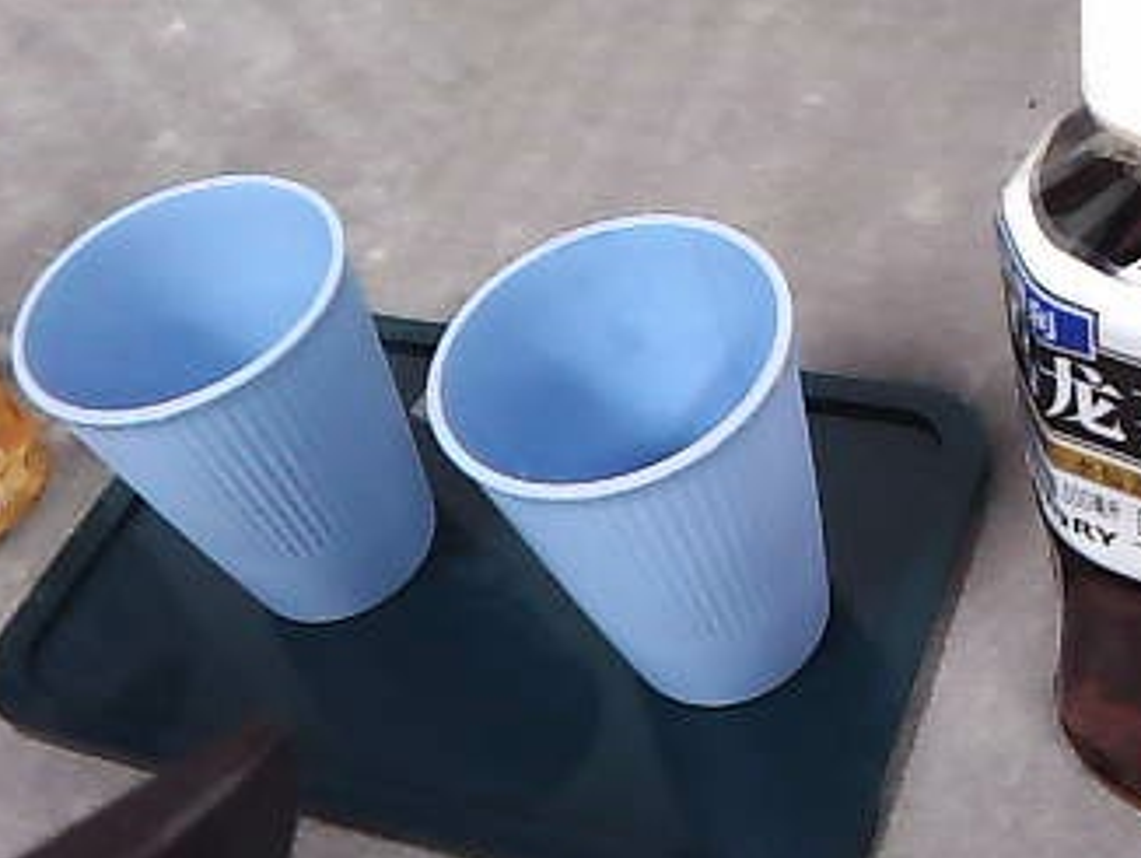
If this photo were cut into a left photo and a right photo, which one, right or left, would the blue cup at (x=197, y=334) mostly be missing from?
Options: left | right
right

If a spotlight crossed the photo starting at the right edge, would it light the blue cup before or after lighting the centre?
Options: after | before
after

